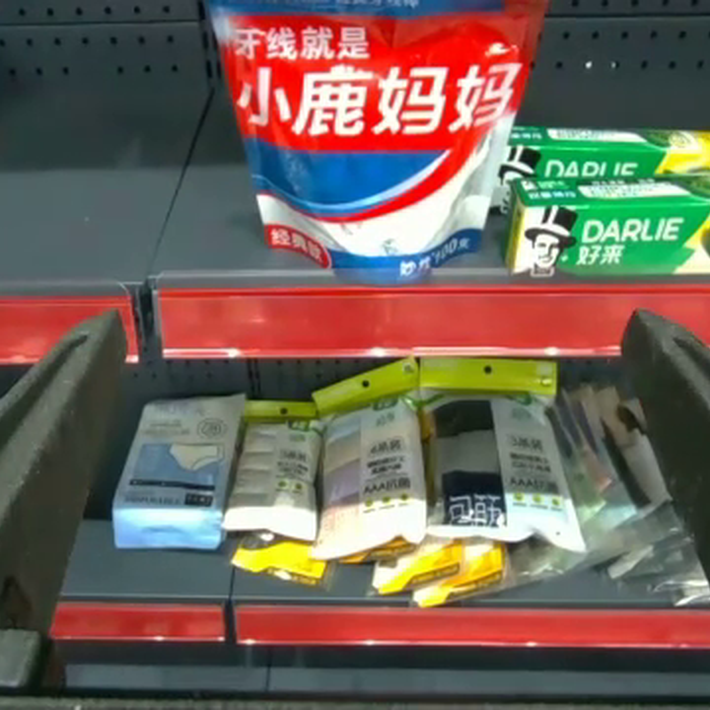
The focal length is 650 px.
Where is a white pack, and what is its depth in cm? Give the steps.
Pixel: (277, 466)
Endpoints: (238, 468), (316, 472)
Size in pixels = √((316 − 238)² + (472 − 468)²) = 78 px
Actual size ≈ 9.0 cm
Distance from the camera = focal length × actual size / size in pixels = 650 × 9.0 / 78 = 75.0 cm
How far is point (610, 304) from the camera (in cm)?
35.8
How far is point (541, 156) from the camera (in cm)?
37.7
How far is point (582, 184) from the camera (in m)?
0.35
